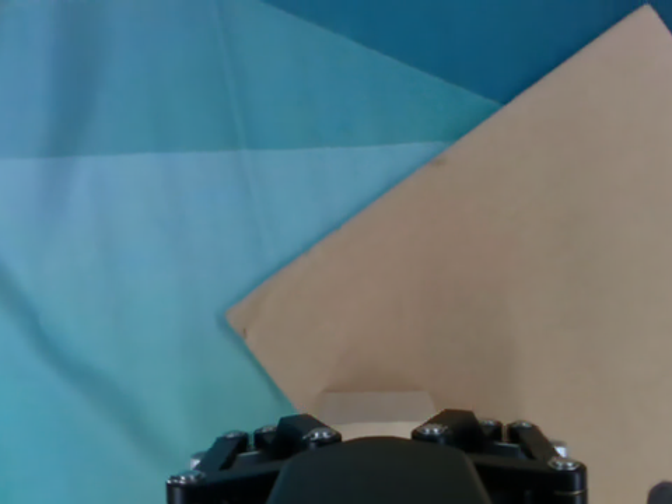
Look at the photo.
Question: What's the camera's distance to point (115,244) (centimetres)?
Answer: 35.7 cm

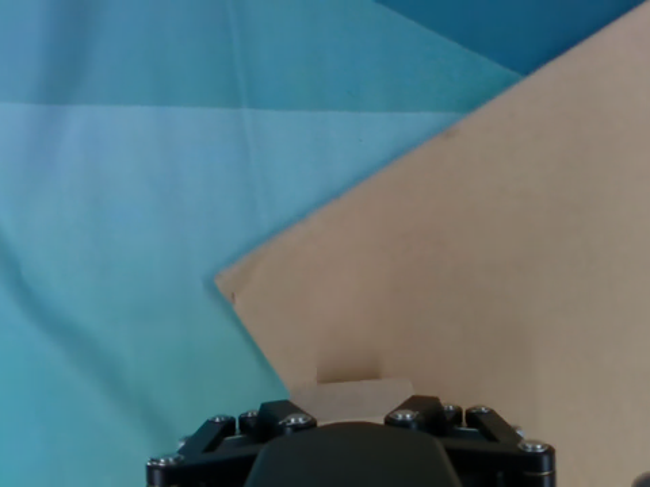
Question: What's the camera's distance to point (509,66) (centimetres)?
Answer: 31.5 cm

